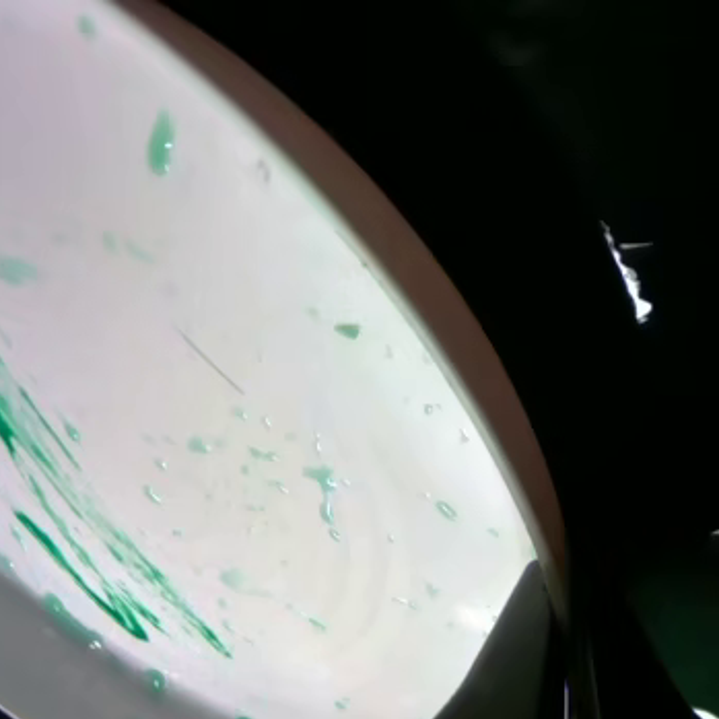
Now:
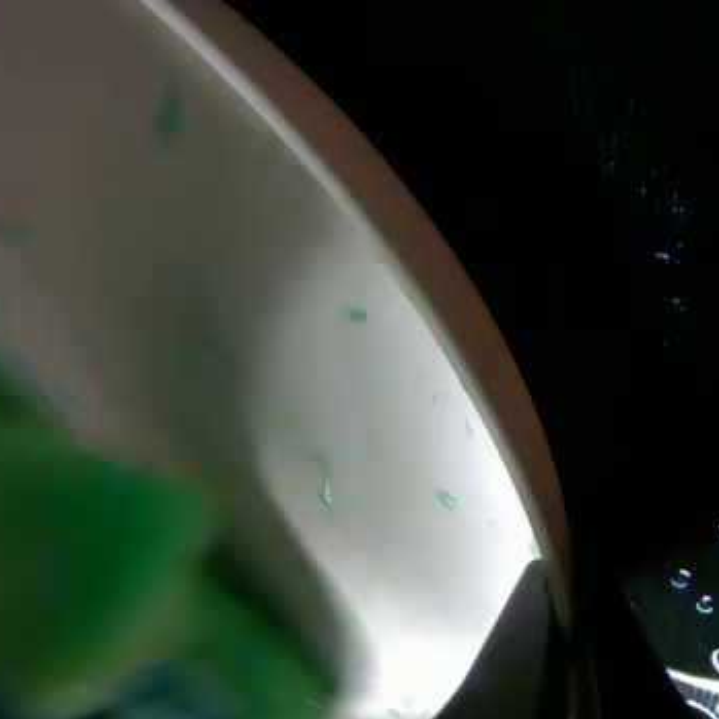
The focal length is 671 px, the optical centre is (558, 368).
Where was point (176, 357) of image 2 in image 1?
[419, 312]
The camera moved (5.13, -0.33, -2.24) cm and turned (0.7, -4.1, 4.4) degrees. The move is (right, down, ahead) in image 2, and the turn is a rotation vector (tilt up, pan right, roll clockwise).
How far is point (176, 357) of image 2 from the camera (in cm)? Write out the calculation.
Match in image 1: (419, 312)
Lens distortion: small
Without the rotation = (419, 312) rotated by (-0.7, 4.1, -4.4) degrees = (465, 330)
Shift in x = 465 - 176 = 289 px
Pixels from centre = 465 - 558 = -93 px
Depth = (focal length * move right - pixels from centre * move ahead) / shift = (671 * 5.13 - (-93) * (-2.24)) / 289 = (3442.23 - 208.32) / 289 = 3233.91 / 289 = 11.2 cm
